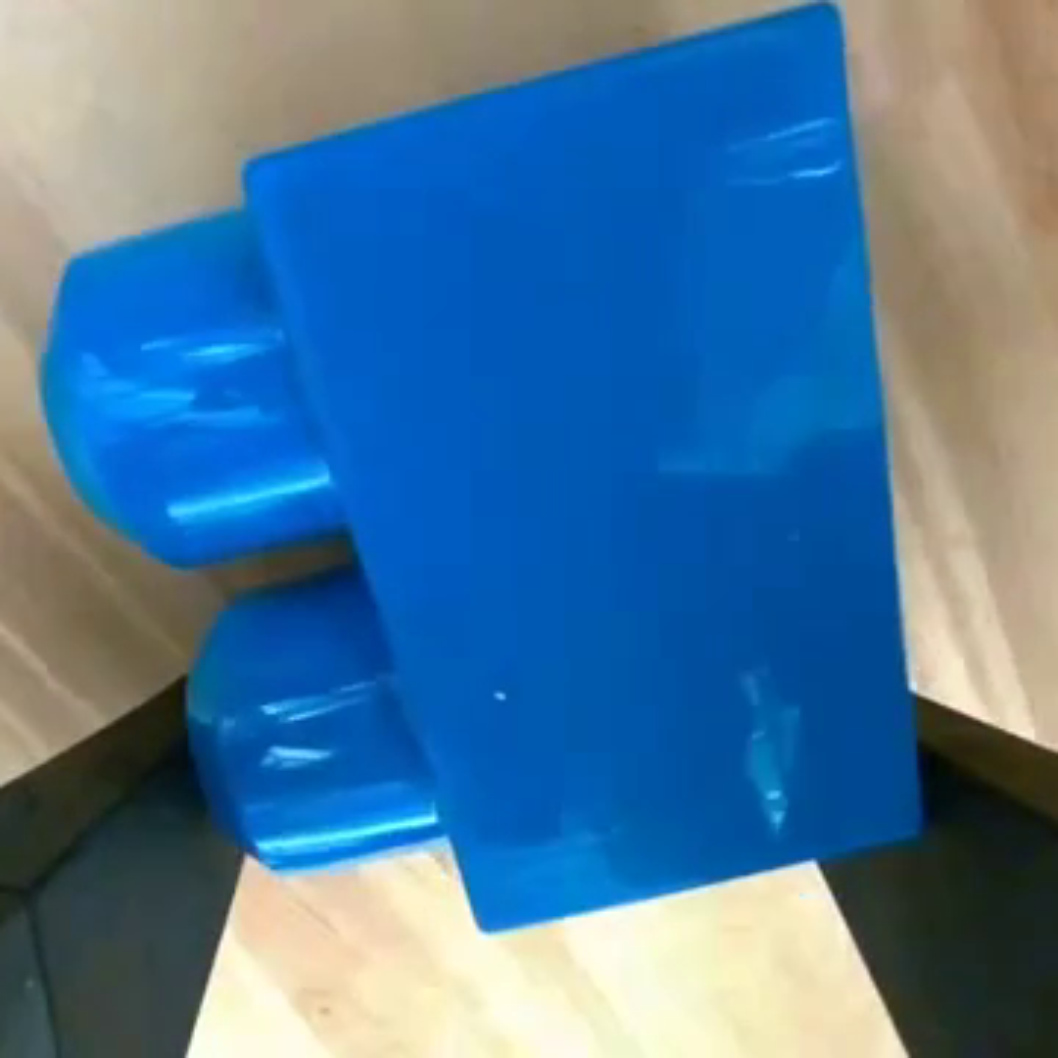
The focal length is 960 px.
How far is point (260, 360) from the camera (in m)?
0.07
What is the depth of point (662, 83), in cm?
5.8
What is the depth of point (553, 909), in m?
0.08
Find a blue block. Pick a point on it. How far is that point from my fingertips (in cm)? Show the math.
Where the fingertips would meet: pixel (534, 694), depth: about 10.9 cm
Blue block: pixel (556, 395), depth: about 6.4 cm
Forward = object depth - fingertip depth = 6.4 - 10.9 = -4.5 cm
Right of the fingertips: about -0.3 cm
Down from the fingertips: about -2.8 cm
Distance = sqrt(forward^2 + right^2 + down^2) = sqrt((-4.5)^2 + (-0.3)^2 + (-2.8)^2) = 5.3 cm
